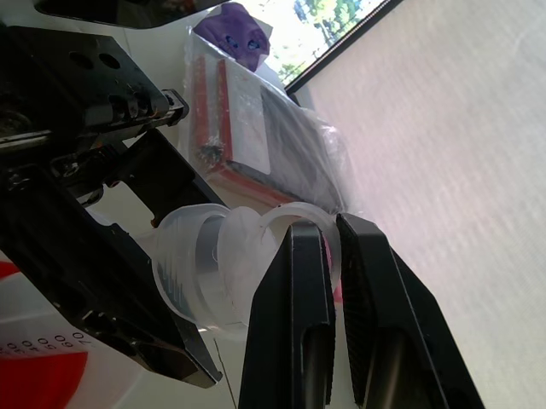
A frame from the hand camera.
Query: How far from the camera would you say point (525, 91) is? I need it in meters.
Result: Roughly 0.585 m.
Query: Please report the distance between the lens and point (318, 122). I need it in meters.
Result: Roughly 0.559 m from the viewpoint.
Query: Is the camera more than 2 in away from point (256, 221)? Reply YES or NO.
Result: YES
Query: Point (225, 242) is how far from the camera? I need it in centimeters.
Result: Close to 10.5 cm.
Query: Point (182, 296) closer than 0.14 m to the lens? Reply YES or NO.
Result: YES
